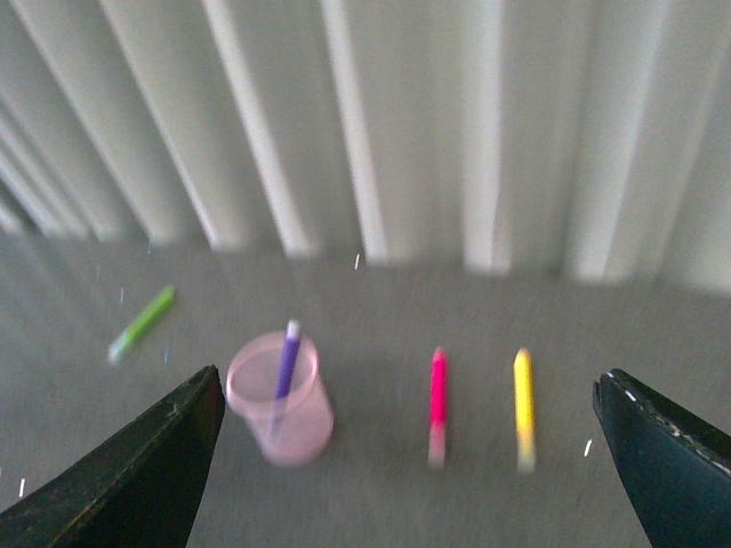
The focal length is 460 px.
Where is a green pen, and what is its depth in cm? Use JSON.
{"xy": [161, 303], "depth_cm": 69.7}
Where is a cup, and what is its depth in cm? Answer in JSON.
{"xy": [290, 427], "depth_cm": 42.1}
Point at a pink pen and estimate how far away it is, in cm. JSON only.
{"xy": [438, 408], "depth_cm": 47.6}
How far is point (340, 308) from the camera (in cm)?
64.0
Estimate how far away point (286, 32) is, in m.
0.542
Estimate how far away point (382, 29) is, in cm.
49.2
